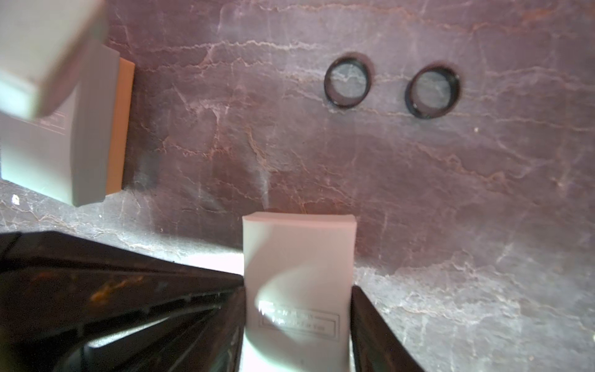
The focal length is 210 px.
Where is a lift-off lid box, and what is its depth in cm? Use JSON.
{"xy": [299, 245], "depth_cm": 8.9}
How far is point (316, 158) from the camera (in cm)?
11.9
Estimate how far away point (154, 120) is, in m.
0.13
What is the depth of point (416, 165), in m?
0.11
